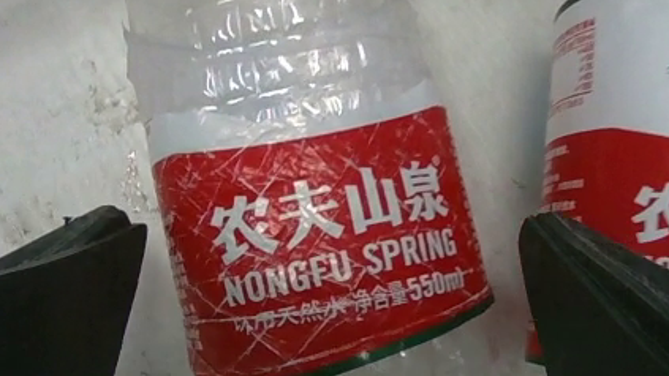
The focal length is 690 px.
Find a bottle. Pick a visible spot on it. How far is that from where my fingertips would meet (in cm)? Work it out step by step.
Where the fingertips would meet: pixel (329, 225), depth ≈ 14.9 cm
Bottle: pixel (326, 261), depth ≈ 13.4 cm
Ahead = object depth - fingertip depth = 13.4 - 14.9 = -1.5 cm
Right of the fingertips ≈ 0.0 cm
Down from the fingertips ≈ 0.5 cm
Total distance = √(ahead² + right² + down²) = √((-1.5)² + 0.0² + 0.5²) = 1.6 cm
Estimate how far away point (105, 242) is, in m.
0.127
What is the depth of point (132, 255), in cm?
14.7
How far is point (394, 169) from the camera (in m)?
0.143
